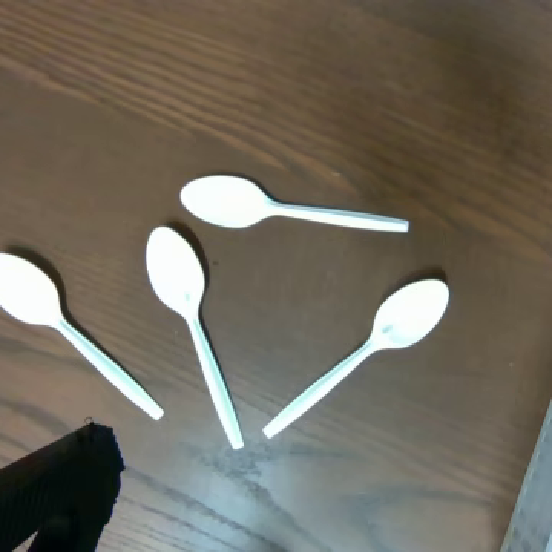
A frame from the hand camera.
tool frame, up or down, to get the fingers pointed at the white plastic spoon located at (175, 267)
Down
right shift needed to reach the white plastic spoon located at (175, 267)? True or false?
False
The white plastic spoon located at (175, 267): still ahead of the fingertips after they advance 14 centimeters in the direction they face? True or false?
True
